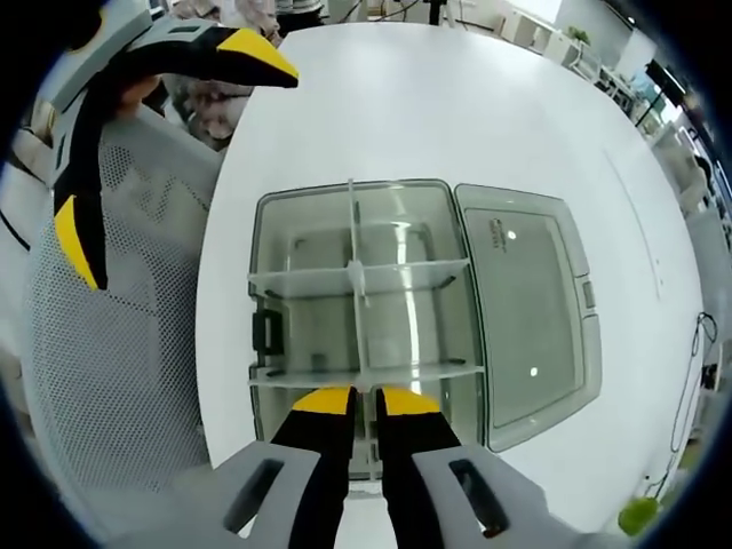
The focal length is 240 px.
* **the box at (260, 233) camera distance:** 5.0 inches.
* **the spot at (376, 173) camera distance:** 7.5 inches.
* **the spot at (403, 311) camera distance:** 6.2 inches.
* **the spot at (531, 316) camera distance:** 5.0 inches.
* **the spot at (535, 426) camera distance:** 4.0 inches.
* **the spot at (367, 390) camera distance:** 4.0 inches.
